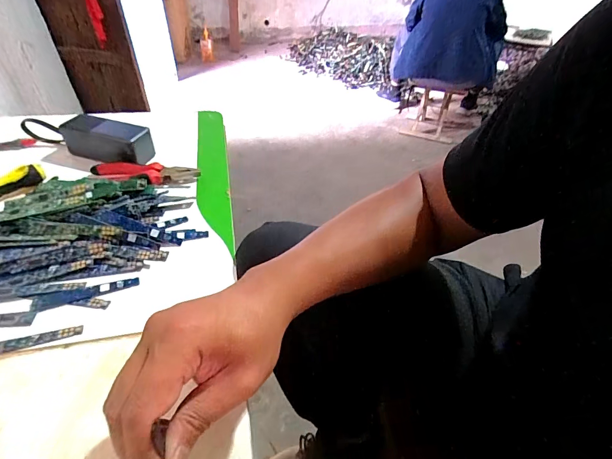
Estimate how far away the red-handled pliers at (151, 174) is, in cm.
52.0
